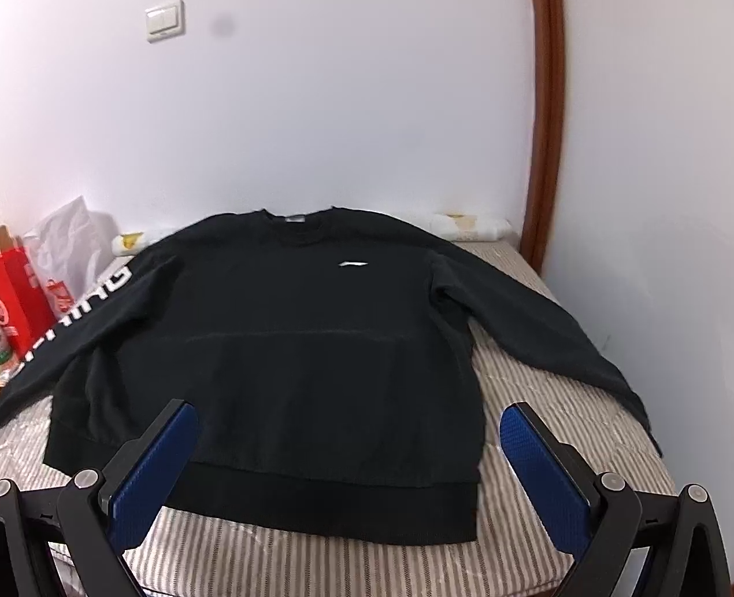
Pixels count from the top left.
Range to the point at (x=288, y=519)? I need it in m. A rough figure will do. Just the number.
0.27
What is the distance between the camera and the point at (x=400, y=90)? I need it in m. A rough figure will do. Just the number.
0.64
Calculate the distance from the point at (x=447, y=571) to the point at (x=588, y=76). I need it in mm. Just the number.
762
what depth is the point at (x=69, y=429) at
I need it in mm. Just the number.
294
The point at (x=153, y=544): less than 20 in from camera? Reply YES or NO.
YES
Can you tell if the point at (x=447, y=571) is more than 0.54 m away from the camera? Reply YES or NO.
NO
